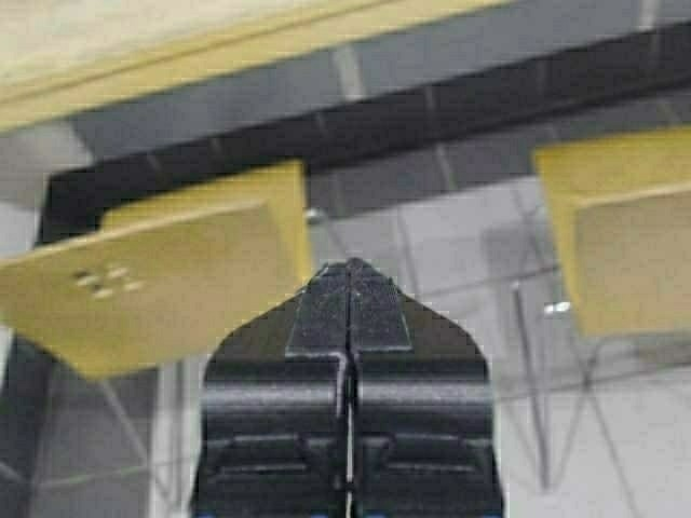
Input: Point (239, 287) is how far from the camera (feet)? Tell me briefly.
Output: Somewhere near 2.8 feet.
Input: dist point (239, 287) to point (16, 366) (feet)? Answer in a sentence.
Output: I'd say 2.9 feet.
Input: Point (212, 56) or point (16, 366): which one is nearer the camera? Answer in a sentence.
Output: I'd say point (212, 56).
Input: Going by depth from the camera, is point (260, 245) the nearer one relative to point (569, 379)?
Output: yes
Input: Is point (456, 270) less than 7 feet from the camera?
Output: yes
